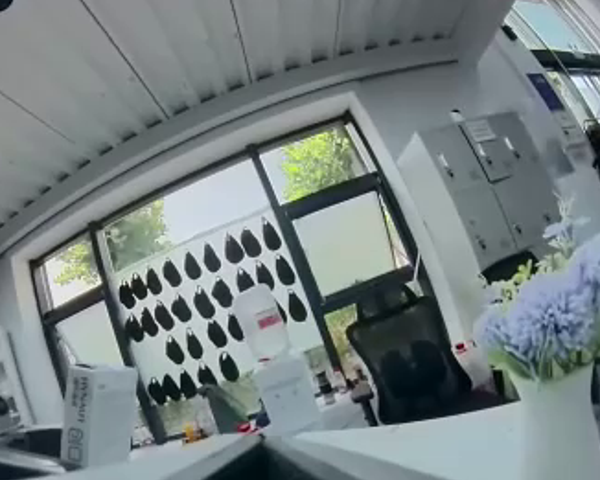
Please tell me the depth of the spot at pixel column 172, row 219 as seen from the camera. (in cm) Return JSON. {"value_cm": 239.9}
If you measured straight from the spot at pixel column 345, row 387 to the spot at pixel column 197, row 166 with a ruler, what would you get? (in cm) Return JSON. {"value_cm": 222.7}
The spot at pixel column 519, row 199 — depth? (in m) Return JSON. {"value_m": 1.595}
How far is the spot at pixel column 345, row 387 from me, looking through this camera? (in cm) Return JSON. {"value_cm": 182.1}
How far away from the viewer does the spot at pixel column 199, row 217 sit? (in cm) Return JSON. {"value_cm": 240.2}
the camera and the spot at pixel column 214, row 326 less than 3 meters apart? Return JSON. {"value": true}
